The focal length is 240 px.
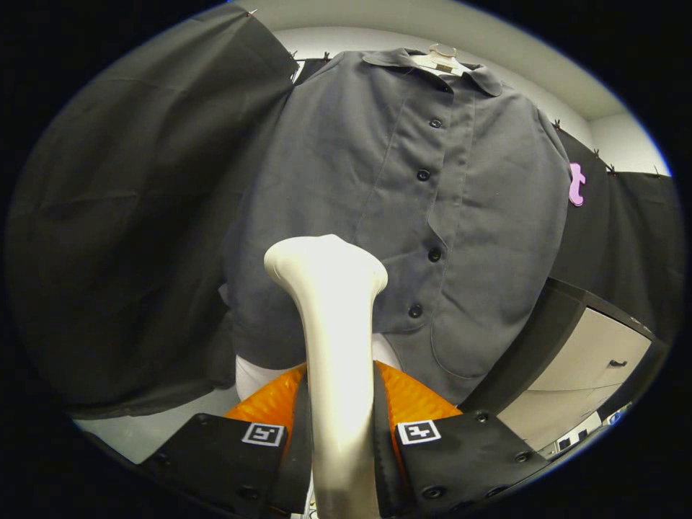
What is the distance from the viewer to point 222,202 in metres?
0.788

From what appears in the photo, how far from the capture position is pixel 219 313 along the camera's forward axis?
896 mm

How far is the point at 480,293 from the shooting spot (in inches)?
9.85

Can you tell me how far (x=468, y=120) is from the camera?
0.246 meters

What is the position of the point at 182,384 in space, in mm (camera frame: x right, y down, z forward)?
(-837, 720, 818)

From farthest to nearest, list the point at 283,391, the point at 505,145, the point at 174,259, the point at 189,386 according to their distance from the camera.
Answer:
the point at 189,386 > the point at 174,259 > the point at 505,145 > the point at 283,391

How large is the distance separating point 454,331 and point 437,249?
0.116 meters

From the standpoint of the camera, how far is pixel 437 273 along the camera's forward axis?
0.250 metres

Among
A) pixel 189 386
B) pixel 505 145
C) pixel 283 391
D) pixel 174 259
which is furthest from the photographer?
pixel 189 386

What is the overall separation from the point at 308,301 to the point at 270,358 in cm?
17.3

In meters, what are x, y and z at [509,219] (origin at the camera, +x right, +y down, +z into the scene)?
(0.208, -0.061, 0.244)

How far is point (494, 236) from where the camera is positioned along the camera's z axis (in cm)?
24.9

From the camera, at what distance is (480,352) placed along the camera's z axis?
246 mm

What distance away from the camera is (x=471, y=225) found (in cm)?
25.3

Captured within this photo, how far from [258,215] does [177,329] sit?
86.1cm

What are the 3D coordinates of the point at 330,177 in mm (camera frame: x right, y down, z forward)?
(-18, -109, 260)

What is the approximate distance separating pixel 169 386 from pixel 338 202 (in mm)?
1269

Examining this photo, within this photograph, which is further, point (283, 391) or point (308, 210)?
point (308, 210)

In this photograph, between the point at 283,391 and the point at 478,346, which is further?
the point at 478,346

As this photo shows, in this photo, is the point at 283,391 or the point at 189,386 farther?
the point at 189,386

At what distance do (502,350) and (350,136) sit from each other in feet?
1.243

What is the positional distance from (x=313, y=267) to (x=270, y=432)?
103 millimetres

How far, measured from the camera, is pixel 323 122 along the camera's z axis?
257 mm
